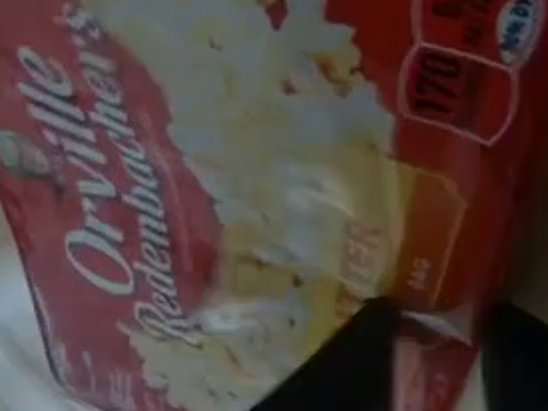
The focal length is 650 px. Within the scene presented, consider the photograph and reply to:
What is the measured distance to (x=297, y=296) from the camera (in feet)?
0.375

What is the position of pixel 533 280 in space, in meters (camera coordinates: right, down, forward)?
(0.042, 0.012, 0.100)

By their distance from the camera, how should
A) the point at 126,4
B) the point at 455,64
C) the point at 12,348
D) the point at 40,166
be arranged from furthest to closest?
the point at 12,348, the point at 40,166, the point at 126,4, the point at 455,64

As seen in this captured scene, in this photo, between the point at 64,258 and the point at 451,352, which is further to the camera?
the point at 64,258

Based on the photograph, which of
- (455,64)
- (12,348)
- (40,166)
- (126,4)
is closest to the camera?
(455,64)

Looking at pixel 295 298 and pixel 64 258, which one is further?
pixel 64 258

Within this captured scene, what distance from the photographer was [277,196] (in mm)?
105

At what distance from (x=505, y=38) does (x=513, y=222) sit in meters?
0.027

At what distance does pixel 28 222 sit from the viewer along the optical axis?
14.4 centimetres

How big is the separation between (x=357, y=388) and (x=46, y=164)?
0.084 meters

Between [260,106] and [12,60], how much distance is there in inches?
1.96

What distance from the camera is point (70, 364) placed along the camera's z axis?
16.5cm

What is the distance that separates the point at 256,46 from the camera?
0.093 metres

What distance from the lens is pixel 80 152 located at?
0.125 m

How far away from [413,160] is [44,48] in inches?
2.61

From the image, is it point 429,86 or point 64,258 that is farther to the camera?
point 64,258

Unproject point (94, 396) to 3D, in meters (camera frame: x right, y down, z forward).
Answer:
(-0.043, 0.047, 0.168)

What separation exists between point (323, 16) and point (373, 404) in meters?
0.049

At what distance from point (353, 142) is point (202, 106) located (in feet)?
0.086

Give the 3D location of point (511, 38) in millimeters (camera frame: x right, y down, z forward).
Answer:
(28, -20, 73)

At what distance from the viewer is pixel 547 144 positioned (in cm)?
8.1

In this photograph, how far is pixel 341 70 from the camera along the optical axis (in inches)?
3.43

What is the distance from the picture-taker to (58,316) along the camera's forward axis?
0.157 metres
